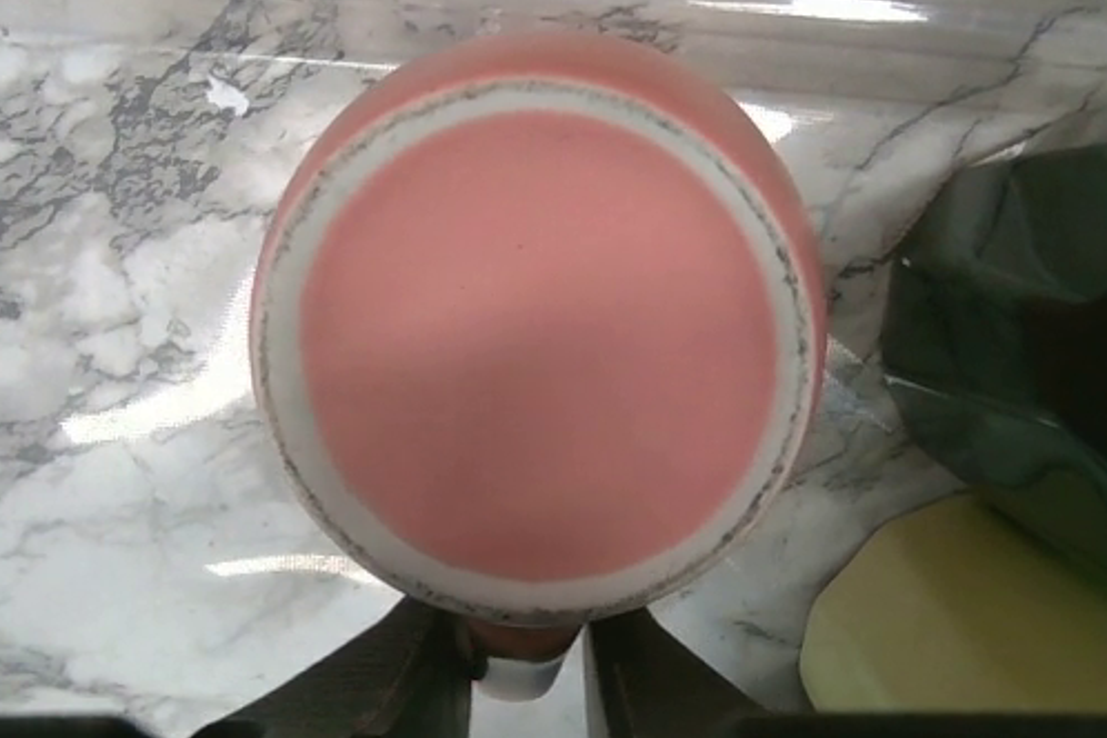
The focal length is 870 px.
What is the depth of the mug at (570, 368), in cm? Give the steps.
Actual span ≈ 6.3 cm
Edge pixels: (363, 93), (713, 559)
Apparent span = √((713 - 363)² + (559 - 93)²) = 583 px
Distance = focal length × actual span / apparent span = 870 × 6.3 / 583 = 9.4 cm
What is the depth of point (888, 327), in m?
0.189
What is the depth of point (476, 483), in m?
0.096
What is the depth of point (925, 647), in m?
0.168
